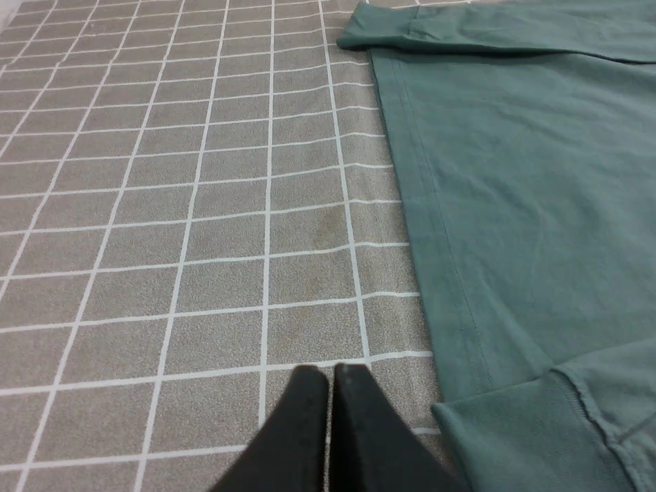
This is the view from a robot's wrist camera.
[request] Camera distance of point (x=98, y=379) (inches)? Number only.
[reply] 11.2
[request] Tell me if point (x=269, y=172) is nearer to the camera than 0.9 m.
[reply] yes
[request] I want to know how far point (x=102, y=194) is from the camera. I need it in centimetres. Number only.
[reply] 39.6
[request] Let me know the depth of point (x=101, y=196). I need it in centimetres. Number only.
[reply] 39.5
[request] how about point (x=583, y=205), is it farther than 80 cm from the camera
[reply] no
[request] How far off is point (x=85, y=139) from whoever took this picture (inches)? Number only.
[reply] 17.8
